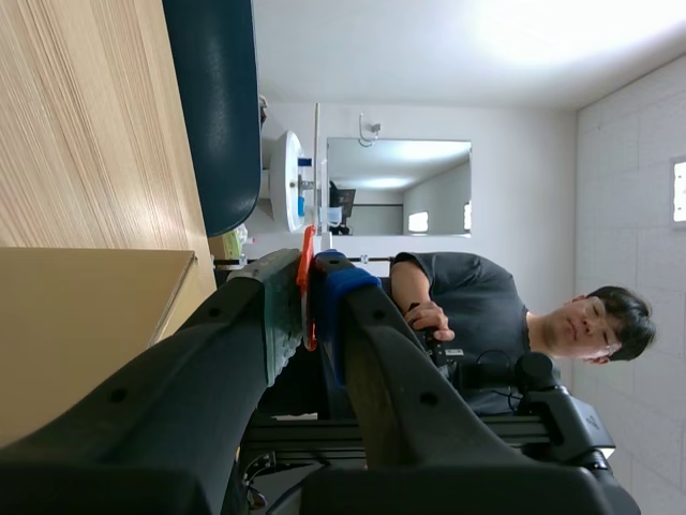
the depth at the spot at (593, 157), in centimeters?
260.2 cm
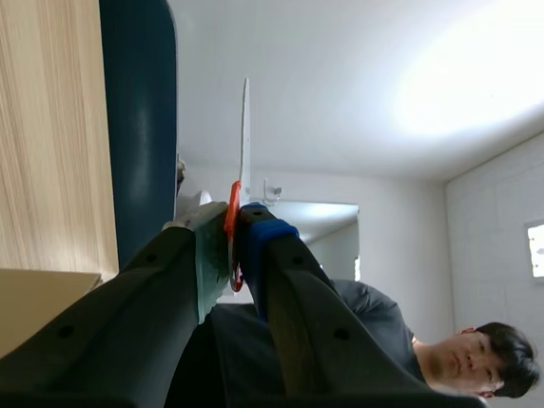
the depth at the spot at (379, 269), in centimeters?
278.6 cm
